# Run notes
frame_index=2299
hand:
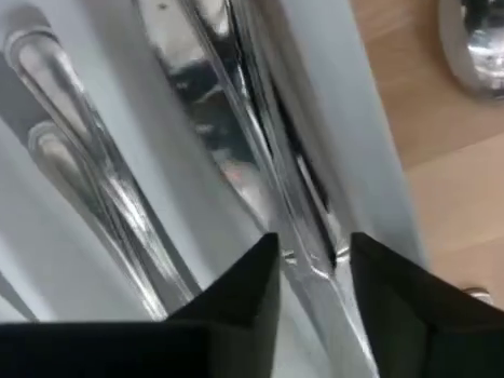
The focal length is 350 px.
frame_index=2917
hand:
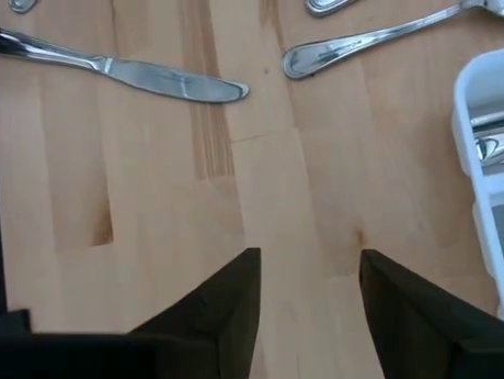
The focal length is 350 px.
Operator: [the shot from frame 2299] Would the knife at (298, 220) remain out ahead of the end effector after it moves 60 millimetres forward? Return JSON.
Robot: {"result": false}
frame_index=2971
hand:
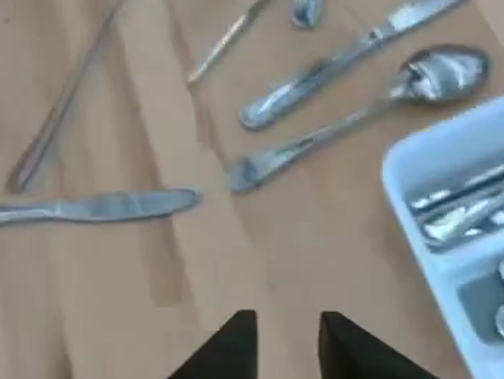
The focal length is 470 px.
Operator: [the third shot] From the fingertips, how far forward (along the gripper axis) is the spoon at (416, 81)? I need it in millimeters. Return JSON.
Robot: {"result_mm": 218}
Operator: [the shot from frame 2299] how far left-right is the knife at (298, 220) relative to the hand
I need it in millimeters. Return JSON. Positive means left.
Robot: {"left_mm": 2}
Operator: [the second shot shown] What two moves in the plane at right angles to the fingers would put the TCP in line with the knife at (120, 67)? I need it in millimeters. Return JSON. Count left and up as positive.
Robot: {"left_mm": 125, "up_mm": 55}
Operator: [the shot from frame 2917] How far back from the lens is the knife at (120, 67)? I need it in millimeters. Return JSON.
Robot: {"result_mm": 252}
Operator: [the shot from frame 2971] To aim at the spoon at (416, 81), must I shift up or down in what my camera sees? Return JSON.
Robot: {"result": "up"}
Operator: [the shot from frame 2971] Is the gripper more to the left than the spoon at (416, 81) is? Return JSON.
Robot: {"result": true}
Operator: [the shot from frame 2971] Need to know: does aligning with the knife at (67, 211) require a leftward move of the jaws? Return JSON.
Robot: {"result": true}
